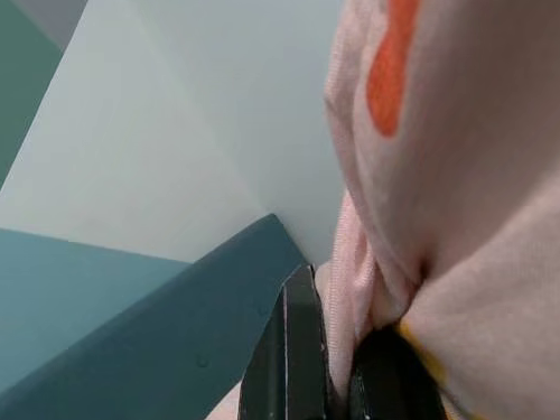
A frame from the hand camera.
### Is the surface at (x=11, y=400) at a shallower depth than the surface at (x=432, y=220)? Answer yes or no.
No

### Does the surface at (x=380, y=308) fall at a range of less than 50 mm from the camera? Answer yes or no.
No

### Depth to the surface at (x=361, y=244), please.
Approximately 68 mm

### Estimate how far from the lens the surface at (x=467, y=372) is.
Approximately 64 mm

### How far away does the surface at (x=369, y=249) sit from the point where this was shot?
Approximately 69 mm

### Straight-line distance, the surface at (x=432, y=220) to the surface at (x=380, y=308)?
Approximately 17 mm

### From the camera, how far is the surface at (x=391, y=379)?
Approximately 68 mm

